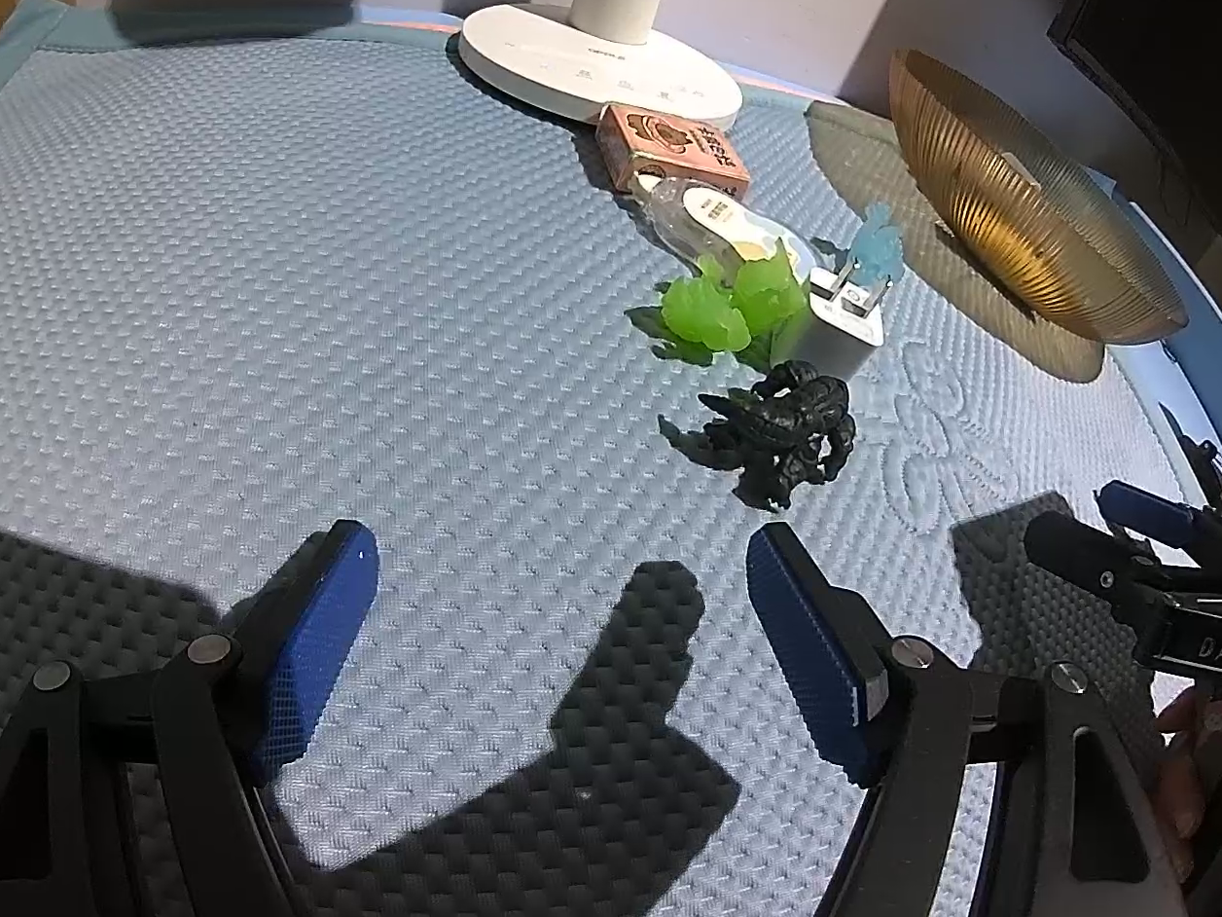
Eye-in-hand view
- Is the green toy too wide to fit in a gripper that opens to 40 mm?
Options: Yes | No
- No
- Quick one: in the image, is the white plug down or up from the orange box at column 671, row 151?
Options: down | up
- down
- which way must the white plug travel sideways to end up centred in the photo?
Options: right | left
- left
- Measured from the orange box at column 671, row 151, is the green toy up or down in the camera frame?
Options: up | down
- down
